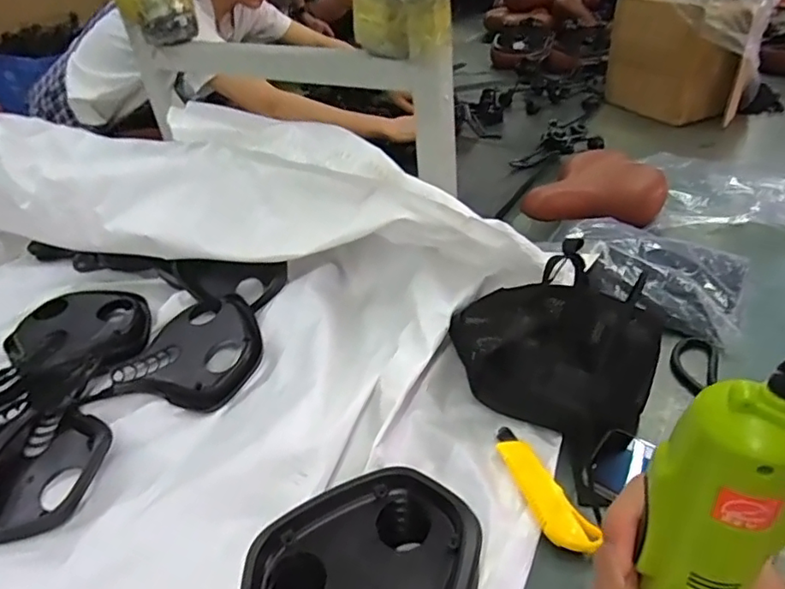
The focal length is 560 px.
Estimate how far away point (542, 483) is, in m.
0.532
